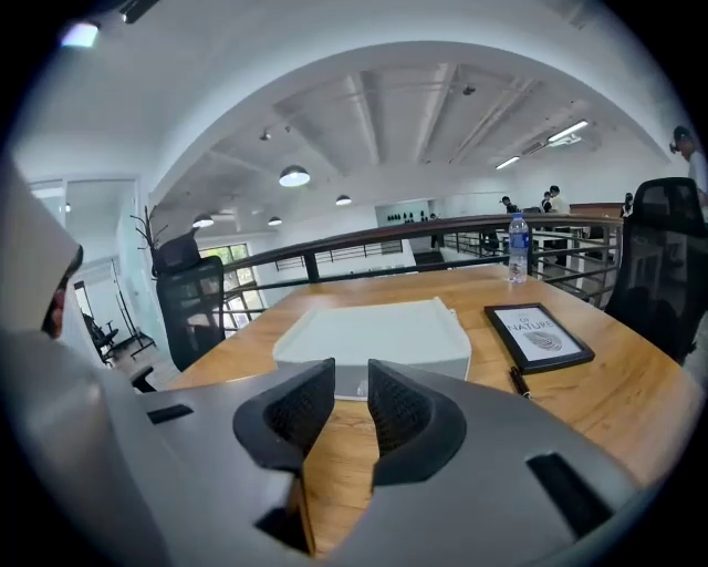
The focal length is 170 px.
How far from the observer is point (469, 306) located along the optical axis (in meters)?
0.38

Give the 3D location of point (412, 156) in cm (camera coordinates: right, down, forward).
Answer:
(196.7, -416.1, 472.0)

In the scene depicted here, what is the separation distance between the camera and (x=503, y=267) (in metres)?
0.59

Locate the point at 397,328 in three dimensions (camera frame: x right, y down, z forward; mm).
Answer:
(63, 71, 230)

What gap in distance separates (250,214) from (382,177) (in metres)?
4.79

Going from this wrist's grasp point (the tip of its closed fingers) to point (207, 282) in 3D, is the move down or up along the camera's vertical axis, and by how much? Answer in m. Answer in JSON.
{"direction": "up", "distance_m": 0.038}

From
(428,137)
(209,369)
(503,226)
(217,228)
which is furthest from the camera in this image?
(217,228)

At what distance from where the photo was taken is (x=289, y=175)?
2.32 m

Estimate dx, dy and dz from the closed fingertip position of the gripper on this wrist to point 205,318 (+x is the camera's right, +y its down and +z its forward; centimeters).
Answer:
(-57.5, 10.0, 40.5)

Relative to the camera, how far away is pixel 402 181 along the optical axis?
5255 mm

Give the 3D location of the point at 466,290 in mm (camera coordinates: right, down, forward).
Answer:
(354, 36, 466)

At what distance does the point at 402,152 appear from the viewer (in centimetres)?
448.3

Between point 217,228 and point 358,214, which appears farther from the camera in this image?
point 358,214

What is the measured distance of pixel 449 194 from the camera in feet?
17.19

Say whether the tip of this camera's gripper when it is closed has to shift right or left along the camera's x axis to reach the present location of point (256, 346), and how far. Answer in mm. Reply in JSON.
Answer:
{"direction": "left", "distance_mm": 235}

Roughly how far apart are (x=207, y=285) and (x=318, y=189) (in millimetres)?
6326

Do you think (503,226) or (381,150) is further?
(381,150)

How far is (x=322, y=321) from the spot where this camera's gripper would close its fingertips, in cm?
19.2

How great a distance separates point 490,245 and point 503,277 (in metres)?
3.56

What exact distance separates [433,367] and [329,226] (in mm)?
6824

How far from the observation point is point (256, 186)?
176.83 inches

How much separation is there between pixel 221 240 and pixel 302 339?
6.40 metres

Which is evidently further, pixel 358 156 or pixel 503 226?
pixel 358 156

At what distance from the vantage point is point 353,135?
360.8 cm

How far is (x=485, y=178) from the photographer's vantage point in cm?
462.2

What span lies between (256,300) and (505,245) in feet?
24.79

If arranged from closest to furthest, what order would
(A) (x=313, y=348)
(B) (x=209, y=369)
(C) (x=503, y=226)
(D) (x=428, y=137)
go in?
(A) (x=313, y=348)
(B) (x=209, y=369)
(C) (x=503, y=226)
(D) (x=428, y=137)
